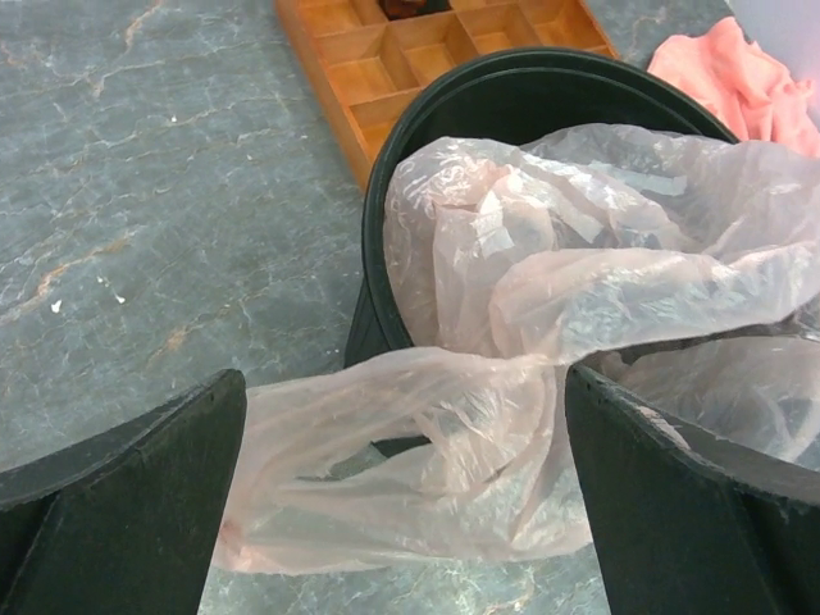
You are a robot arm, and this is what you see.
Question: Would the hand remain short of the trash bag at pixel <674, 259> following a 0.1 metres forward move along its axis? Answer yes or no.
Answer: no

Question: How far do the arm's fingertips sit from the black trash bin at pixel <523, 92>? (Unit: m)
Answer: 0.217

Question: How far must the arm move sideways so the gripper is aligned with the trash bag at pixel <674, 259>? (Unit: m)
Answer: right 0.089

